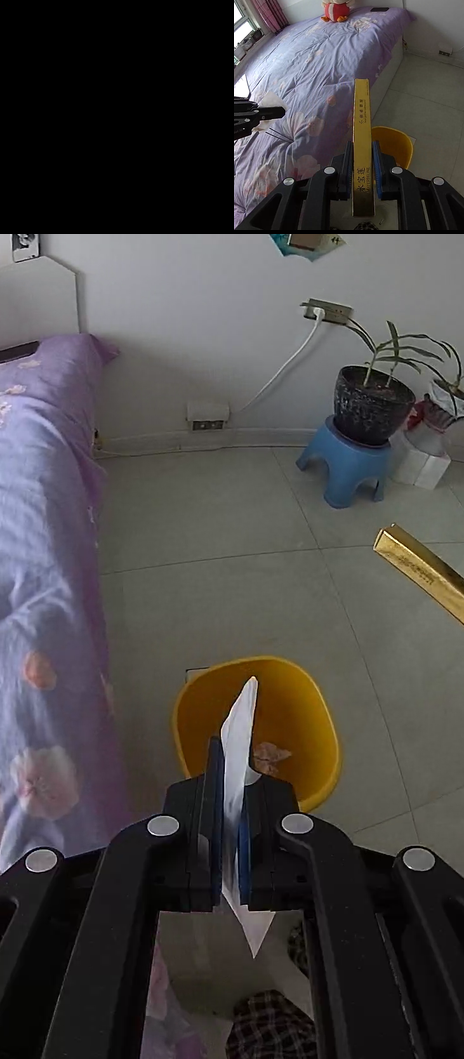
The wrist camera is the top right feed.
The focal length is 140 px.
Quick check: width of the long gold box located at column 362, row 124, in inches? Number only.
0.6
